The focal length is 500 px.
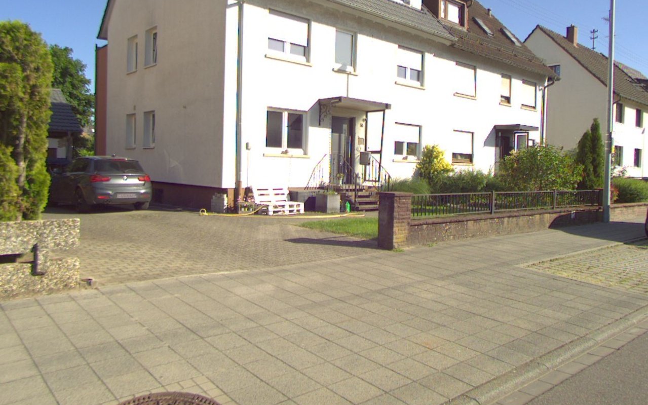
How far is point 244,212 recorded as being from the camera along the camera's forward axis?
510 inches

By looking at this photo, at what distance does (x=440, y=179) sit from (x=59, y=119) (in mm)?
17737

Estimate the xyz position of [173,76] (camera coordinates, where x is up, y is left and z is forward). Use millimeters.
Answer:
(3706, 4635, 15100)

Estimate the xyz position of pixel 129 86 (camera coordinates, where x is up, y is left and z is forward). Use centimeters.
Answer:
(399, 695, 1761)

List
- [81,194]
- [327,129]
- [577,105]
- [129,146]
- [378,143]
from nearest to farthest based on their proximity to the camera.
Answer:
1. [81,194]
2. [327,129]
3. [378,143]
4. [129,146]
5. [577,105]

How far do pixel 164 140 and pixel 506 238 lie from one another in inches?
417

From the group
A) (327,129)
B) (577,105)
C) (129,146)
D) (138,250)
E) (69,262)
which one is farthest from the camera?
(577,105)

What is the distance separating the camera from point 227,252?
7687 mm

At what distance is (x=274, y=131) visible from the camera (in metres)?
17.5

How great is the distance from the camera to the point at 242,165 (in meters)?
13.5

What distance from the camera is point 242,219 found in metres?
11.5

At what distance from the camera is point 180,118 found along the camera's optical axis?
48.6ft

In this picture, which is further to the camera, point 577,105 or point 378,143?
point 577,105

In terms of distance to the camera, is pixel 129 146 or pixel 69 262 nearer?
pixel 69 262

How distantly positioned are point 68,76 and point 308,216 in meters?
26.8

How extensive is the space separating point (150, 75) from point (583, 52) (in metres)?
29.7

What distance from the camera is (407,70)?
18029 millimetres

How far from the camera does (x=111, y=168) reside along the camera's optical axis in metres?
12.3

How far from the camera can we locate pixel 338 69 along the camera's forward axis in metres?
15.6

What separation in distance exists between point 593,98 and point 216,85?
90.6 ft

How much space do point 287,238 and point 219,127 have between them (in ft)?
17.2

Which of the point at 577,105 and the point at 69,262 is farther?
the point at 577,105

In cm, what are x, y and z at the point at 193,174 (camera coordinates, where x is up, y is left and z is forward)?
(79, 374, 1428)
